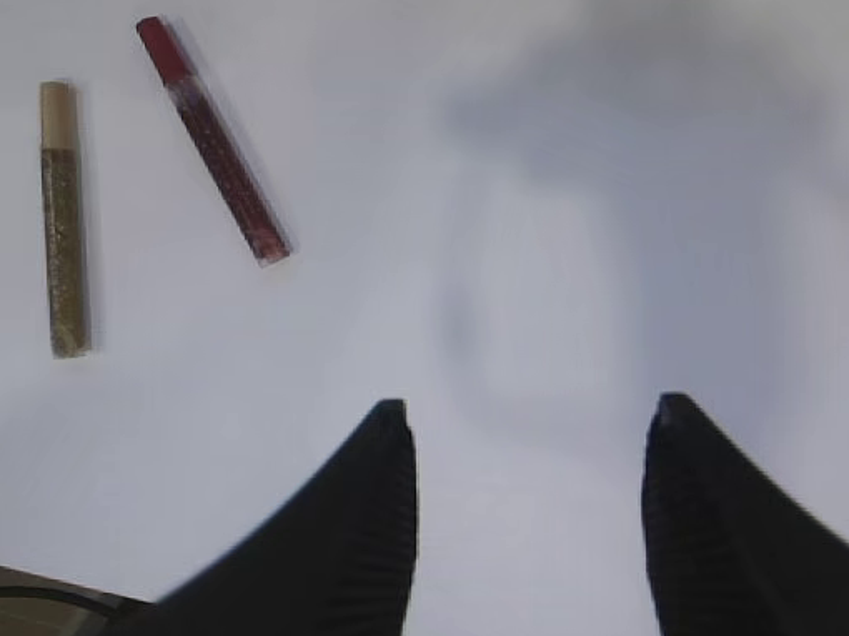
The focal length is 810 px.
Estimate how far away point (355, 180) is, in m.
0.388
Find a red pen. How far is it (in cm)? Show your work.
Pixel: (215, 139)
Endpoints: (148, 18), (278, 260)
Span in pixels = sqrt((278 - 148)**2 + (260 - 18)**2) = 275 px
Physical span ~ 13.0 cm
Distance = focal length * physical span / span in pixels = 810 * 13.0 / 275 = 38.3 cm
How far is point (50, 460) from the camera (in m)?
0.388
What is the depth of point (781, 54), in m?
0.381
